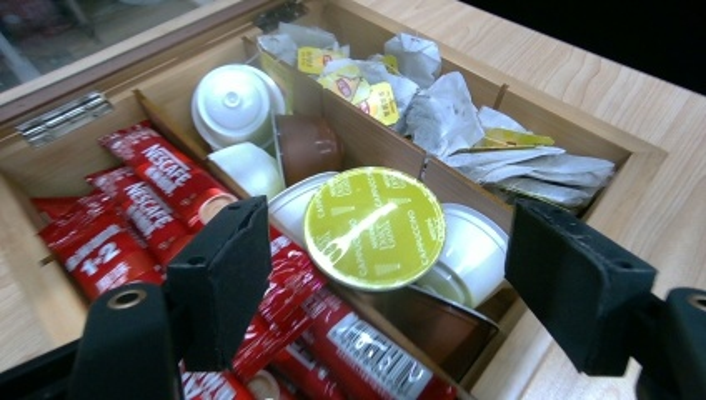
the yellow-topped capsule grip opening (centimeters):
5.1
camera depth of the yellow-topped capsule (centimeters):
12.9
